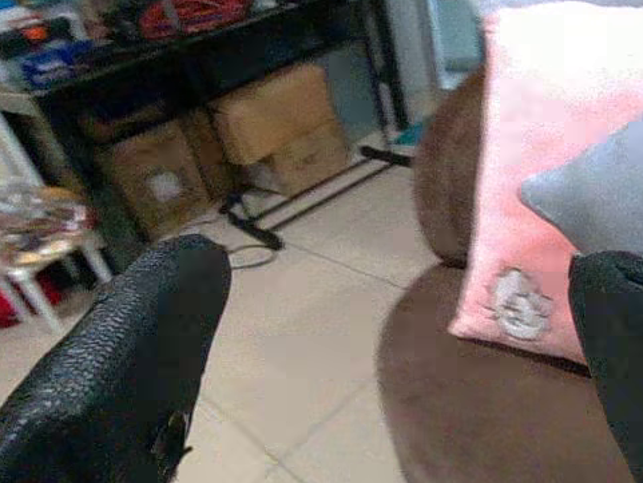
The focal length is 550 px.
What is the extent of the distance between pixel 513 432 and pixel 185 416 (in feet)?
1.80

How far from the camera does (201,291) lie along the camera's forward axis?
8.7 centimetres

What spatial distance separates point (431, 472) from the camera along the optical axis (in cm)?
58.3

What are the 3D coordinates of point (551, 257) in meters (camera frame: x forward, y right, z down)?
(0.546, 0.237, 0.017)

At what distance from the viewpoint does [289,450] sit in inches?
44.27

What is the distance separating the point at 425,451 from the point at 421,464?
0.02m

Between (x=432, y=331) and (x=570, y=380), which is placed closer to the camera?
(x=570, y=380)

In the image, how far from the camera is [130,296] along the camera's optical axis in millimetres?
73

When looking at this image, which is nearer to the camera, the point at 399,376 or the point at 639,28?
the point at 639,28

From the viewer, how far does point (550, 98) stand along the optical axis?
0.53m

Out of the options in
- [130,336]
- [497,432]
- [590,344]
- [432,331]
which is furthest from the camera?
[432,331]

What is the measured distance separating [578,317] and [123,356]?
7.8cm

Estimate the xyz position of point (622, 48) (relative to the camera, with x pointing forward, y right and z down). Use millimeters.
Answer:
(490, 284, -182)

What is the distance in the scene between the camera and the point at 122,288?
7.5cm

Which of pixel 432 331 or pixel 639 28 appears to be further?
pixel 432 331

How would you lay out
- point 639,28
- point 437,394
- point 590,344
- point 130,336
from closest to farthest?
1. point 130,336
2. point 590,344
3. point 639,28
4. point 437,394

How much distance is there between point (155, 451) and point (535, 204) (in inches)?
12.96

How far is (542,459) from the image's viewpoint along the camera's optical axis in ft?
1.71

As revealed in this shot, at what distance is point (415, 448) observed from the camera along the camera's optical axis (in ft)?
2.01

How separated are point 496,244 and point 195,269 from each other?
21.64 inches

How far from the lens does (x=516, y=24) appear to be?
1.855 feet

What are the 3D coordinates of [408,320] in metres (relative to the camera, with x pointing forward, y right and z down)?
(0.770, 0.124, 0.112)

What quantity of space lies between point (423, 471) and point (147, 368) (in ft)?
1.94
